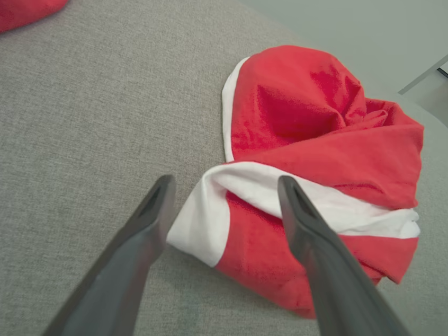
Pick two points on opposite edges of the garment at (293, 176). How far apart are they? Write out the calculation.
Real size ≈ 14.7 cm
Edges: (224, 150), (416, 222)
Size in pixels = √((416 - 224)² + (222 - 150)²) = 205 px
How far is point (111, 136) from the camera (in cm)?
16.0
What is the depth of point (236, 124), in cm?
19.3
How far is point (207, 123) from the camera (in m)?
0.20
